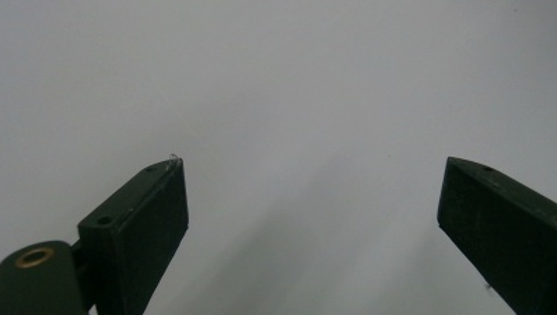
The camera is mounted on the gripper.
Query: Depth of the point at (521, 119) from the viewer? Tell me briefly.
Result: 18.7 centimeters.
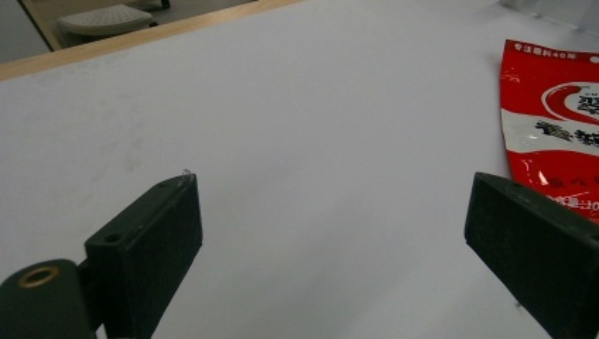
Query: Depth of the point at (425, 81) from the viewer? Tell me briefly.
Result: 29.6 centimeters.
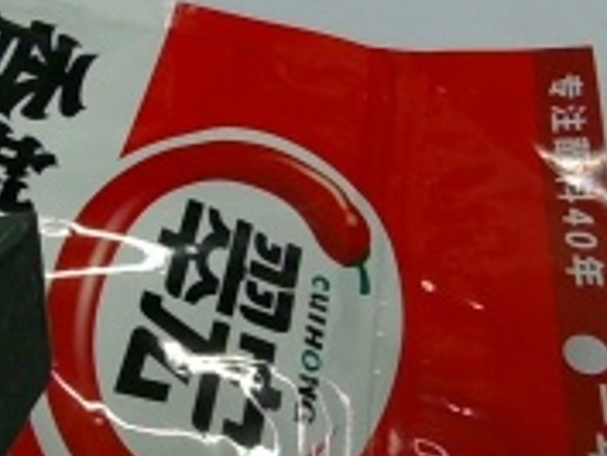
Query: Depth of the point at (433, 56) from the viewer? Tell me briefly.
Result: 18.1 centimeters.
